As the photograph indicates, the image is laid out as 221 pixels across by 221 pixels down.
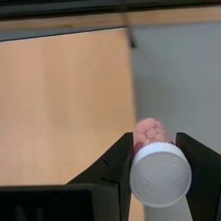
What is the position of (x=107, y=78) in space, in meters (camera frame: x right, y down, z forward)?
(-0.002, -0.027, 0.174)

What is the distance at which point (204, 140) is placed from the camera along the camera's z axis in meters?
0.205

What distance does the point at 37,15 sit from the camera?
22.6 cm

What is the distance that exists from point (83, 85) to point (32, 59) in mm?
50

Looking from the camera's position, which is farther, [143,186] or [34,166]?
[34,166]

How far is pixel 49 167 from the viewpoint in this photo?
19.2 cm

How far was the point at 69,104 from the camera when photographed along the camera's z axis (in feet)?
0.599

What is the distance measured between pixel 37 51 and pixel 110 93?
0.073 meters

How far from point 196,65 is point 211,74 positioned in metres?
0.018

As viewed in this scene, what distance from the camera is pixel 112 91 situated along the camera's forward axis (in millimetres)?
174

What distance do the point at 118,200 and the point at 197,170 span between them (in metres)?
0.032

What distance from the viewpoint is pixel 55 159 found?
0.190 metres

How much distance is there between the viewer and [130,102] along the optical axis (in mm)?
171

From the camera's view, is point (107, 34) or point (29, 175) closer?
point (107, 34)

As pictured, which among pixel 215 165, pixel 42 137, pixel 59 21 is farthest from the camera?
pixel 59 21

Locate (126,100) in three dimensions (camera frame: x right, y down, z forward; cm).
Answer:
(1.4, -0.8, 17.2)

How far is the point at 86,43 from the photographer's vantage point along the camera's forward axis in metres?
0.174

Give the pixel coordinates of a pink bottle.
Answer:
[151,131]
